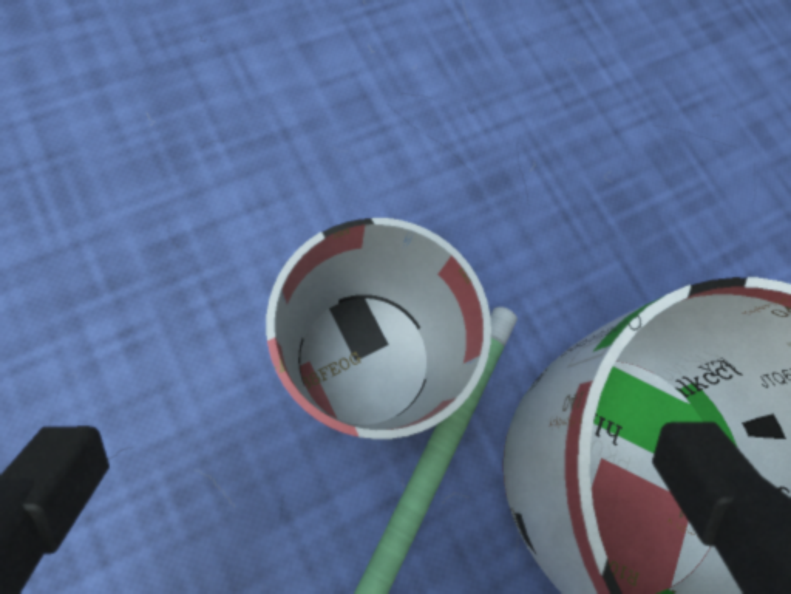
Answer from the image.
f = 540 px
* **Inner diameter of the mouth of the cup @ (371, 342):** 4.8 cm
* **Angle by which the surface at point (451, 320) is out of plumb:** 4 degrees
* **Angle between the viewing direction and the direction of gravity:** 17 degrees
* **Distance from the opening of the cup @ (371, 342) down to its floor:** 5.4 cm
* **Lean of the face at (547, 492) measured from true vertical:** 1 degree
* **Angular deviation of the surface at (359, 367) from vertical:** 90 degrees
